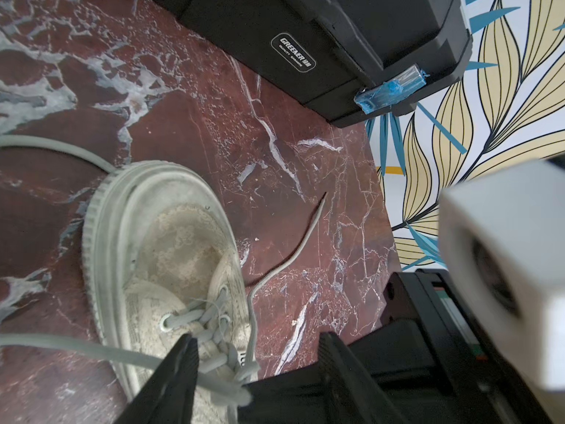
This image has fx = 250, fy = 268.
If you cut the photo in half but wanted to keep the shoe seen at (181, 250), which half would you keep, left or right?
Left

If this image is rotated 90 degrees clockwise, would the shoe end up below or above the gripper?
Above

